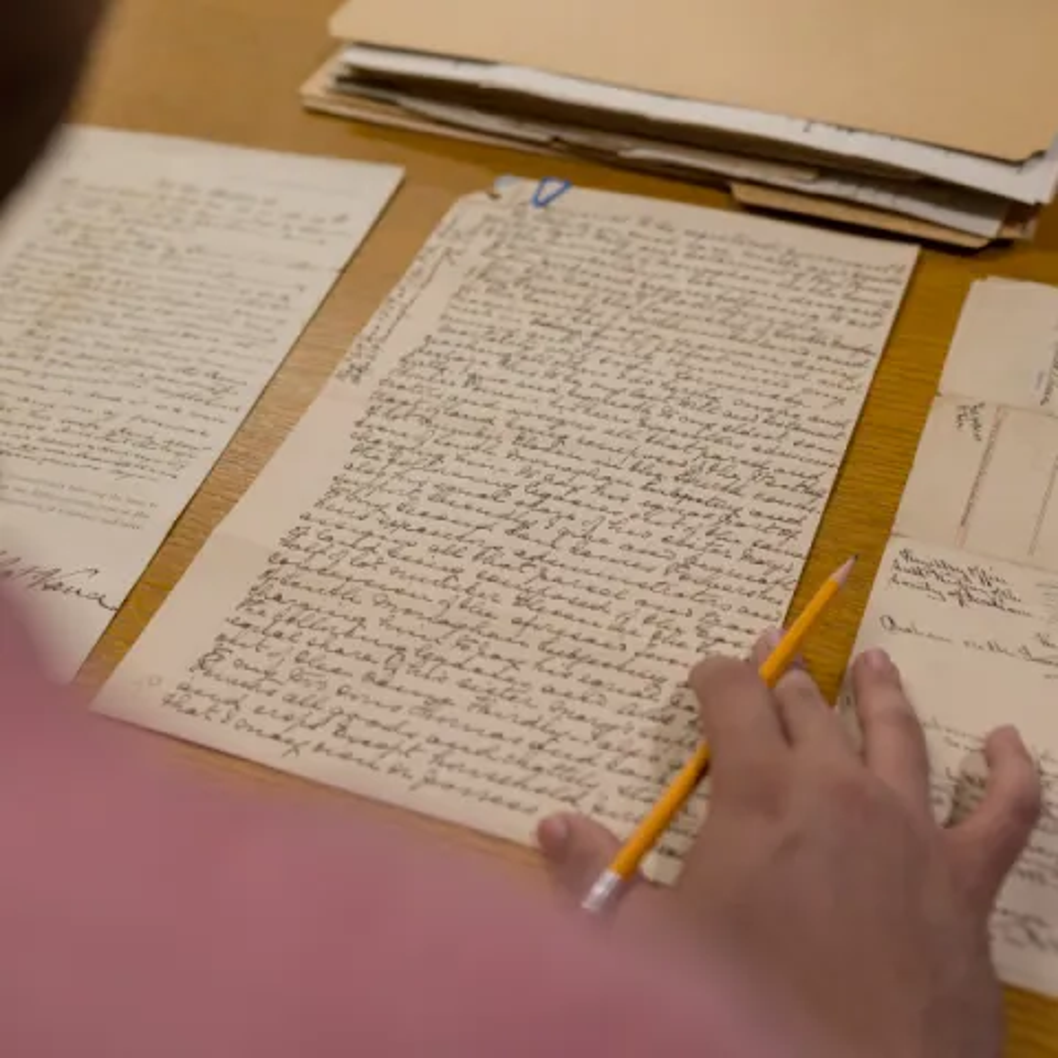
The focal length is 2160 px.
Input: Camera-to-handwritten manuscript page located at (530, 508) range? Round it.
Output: 81 cm
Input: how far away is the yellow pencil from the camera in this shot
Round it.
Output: 72 cm
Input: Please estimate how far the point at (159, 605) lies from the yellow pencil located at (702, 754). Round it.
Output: 21 cm
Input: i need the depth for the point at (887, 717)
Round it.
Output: 72 cm
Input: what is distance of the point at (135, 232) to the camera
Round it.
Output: 96 cm
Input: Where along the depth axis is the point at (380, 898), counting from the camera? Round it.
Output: 50 cm
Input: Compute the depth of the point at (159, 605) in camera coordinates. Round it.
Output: 79 cm
